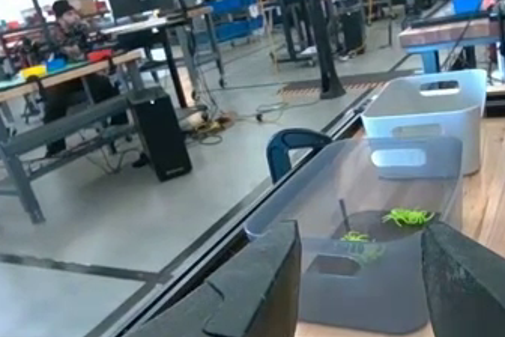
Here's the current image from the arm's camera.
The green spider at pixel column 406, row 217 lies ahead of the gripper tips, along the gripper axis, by 341 mm.
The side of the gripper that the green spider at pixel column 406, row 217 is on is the right.
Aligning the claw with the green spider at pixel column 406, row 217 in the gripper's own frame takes 72 mm to the right and 161 mm down.
